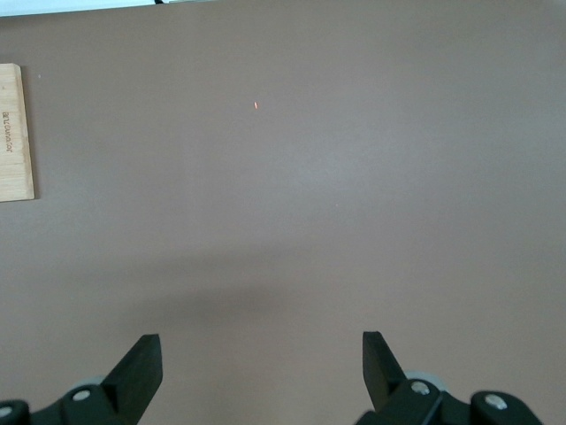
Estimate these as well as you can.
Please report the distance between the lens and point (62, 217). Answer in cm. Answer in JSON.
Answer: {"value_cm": 63.0}
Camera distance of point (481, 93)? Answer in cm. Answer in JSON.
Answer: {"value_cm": 61.9}
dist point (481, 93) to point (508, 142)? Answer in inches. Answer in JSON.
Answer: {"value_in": 4.1}
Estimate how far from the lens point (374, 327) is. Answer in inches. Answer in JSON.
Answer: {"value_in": 25.1}
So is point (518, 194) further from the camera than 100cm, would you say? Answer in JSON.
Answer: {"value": false}
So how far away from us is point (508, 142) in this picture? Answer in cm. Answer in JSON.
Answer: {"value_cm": 62.3}
